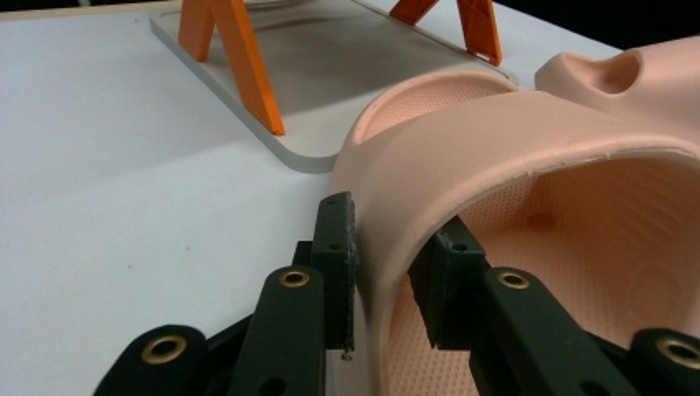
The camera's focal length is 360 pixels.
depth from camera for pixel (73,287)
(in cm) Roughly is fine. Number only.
14
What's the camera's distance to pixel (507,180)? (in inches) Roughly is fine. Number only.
3
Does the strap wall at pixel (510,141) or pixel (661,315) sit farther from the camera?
pixel (661,315)
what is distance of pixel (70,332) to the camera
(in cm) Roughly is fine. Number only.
13
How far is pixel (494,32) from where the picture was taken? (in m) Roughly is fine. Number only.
0.33
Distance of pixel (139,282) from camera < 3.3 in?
no
